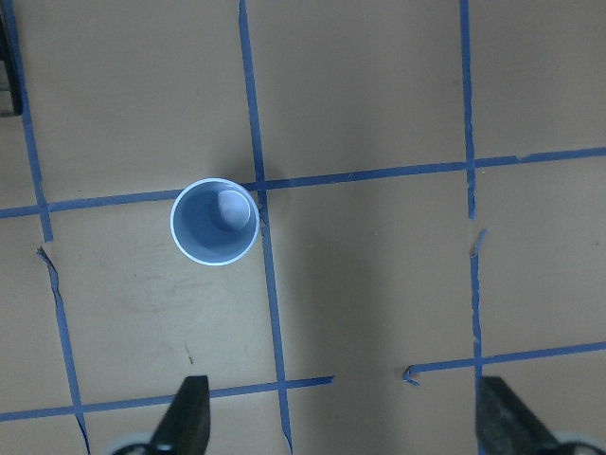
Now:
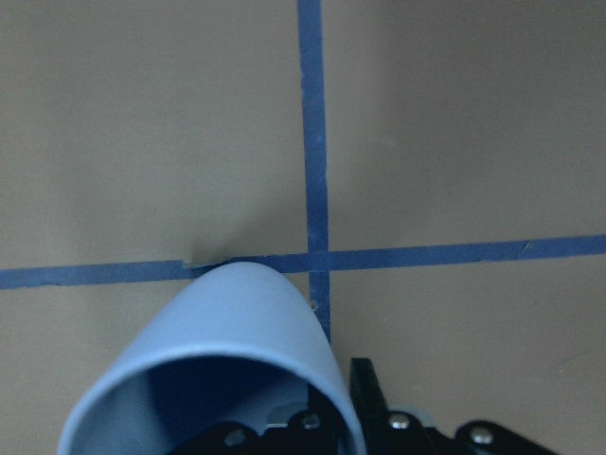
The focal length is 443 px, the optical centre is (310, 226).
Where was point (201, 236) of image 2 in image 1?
[202, 172]
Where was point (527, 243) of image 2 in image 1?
[360, 173]
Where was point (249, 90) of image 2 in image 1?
[225, 103]
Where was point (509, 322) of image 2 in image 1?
[357, 215]
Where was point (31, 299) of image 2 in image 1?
[118, 206]
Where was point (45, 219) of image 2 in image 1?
[129, 164]
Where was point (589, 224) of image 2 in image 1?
[388, 163]
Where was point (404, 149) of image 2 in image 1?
[296, 128]
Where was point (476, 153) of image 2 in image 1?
[329, 129]
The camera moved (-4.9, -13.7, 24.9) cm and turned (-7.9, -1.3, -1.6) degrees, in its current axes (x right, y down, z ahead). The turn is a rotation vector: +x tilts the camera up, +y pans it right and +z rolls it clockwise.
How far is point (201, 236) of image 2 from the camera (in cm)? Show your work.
Same point in image 1: (202, 172)
Lens distortion: small
Without the rotation = (202, 172) rotated by (7.9, 1.3, 1.6) degrees = (212, 106)
Disparity in y = 106 - 236 = -130 px
Pixels from centre = 106 - 226 = -120 px
Depth = (focal length · move down - pixels from centre · move ahead) / disparity = (443 · (-13.7) - (-120) · 24.9) / (-130) = (-6069.1 - (-2988)) / (-130) = -3081.1 / (-130) = 23.7 cm
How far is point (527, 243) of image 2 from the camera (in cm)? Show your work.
Same point in image 1: (360, 173)
Lens distortion: small
Without the rotation = (360, 173) rotated by (7.9, 1.3, 1.6) degrees = (374, 111)
Disparity in x = 374 - 527 = -153 px
Pixels from centre = 374 - 310 = 64 px
Depth = (focal length · move right - pixels from centre · move ahead) / disparity = (443 · (-4.9) - 64 · 24.9) / (-153) = (-2170.7 - 1593.6) / (-153) = -3764.3 / (-153) = 24.6 cm
